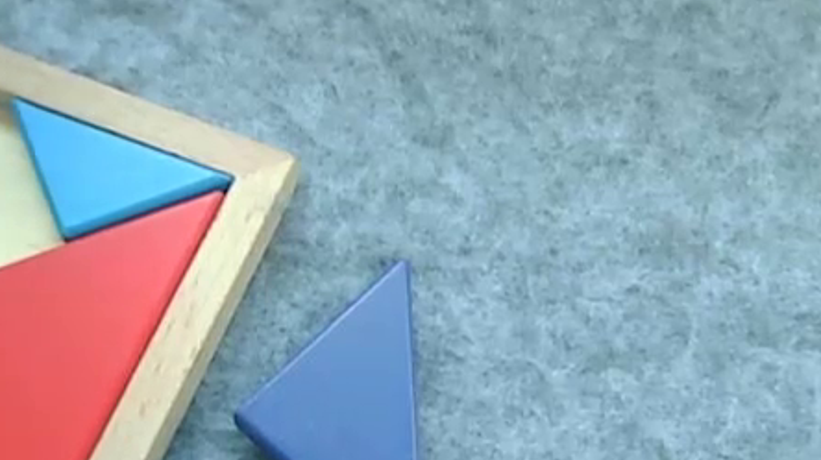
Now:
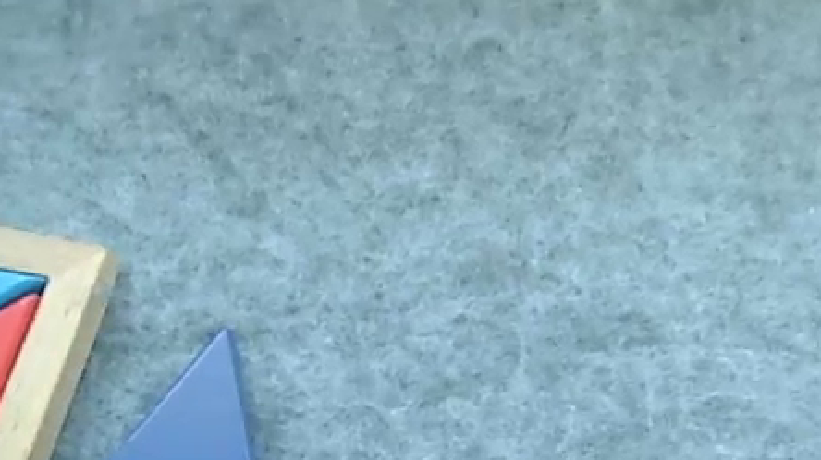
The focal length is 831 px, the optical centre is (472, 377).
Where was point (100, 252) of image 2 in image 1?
[288, 159]
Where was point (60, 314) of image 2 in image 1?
[241, 217]
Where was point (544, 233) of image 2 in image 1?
[730, 216]
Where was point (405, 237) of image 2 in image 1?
[588, 196]
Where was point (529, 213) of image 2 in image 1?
[717, 192]
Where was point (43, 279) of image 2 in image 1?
[229, 178]
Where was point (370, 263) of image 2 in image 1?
[549, 216]
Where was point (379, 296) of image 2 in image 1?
[554, 252]
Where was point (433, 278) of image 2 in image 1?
[611, 243]
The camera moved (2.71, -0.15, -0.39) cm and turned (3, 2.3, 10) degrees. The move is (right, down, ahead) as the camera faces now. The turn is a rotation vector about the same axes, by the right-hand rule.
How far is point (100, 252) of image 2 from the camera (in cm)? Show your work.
Same point in image 1: (288, 159)
Lens distortion: small
Corrected for the turn = (288, 159) rotated by (-3, -2.3, -10) degrees = (224, 241)
Disparity in x = 224 - 100 = 124 px
Pixels from centre = 224 - 472 = -248 px
Depth = (focal length * move right - pixels from centre * move ahead) / disparity = (831 * 2.71 - (-248) * (-0.39)) / 124 = (2252.01 - 96.72) / 124 = 2155.29 / 124 = 17.4 cm
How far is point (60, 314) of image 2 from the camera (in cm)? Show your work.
Same point in image 1: (241, 217)
Lens distortion: small
Corrected for the turn = (241, 217) rotated by (-3, -2.3, -10) degrees = (186, 305)
Disparity in x = 186 - 60 = 126 px
Pixels from centre = 186 - 472 = -286 px
Depth = (focal length * move right - pixels from centre * move ahead) / disparity = (831 * 2.71 - (-286) * (-0.39)) / 126 = (2252.01 - 111.54) / 126 = 2140.47 / 126 = 17.0 cm
